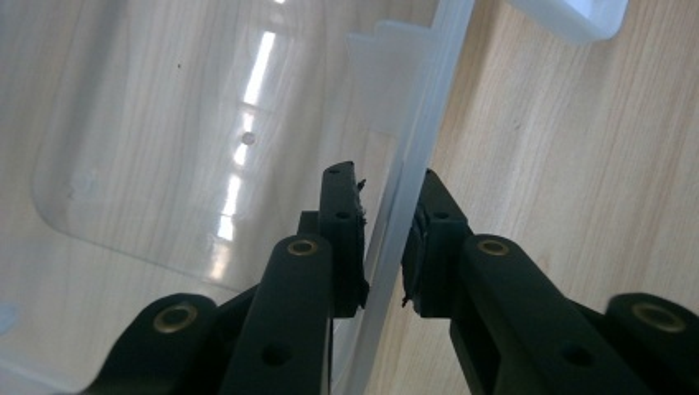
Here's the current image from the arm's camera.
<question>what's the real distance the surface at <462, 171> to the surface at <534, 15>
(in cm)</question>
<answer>It comes to 7.7 cm.</answer>
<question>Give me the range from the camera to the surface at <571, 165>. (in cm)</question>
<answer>16.1 cm, roughly.</answer>
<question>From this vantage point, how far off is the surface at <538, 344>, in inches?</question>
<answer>I'd estimate 2.1 in.</answer>
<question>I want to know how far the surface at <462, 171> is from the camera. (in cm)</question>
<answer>I'd estimate 16.5 cm.</answer>
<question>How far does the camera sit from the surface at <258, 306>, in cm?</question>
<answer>I'd estimate 6.1 cm.</answer>
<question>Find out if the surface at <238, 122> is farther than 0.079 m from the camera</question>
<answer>Yes.</answer>
